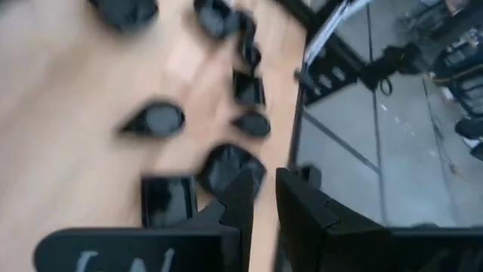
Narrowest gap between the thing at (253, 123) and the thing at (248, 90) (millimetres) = 9
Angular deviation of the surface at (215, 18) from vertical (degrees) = 85
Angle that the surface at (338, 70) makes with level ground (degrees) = 84
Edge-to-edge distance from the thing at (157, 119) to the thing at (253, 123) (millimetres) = 82
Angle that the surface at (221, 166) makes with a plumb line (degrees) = 89
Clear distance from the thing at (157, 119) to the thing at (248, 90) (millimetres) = 105
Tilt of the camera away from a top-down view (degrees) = 41
